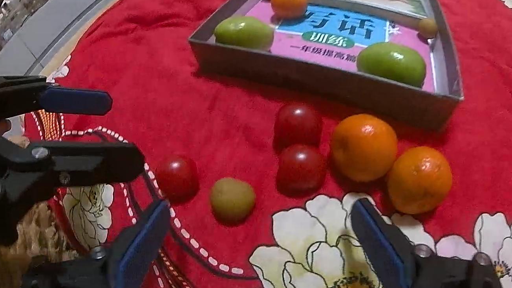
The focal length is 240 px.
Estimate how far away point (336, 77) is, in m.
0.156
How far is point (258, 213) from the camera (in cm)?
14.4
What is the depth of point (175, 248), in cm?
14.0
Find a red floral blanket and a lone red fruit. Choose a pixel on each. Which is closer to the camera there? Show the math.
Red floral blanket: pixel (185, 103), depth: about 19.8 cm
Lone red fruit: pixel (177, 178), depth: about 14.9 cm
Compare the depths: 14.9 < 19.8
Closer to the camera: lone red fruit
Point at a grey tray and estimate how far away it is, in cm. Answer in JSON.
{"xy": [315, 83], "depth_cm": 17.1}
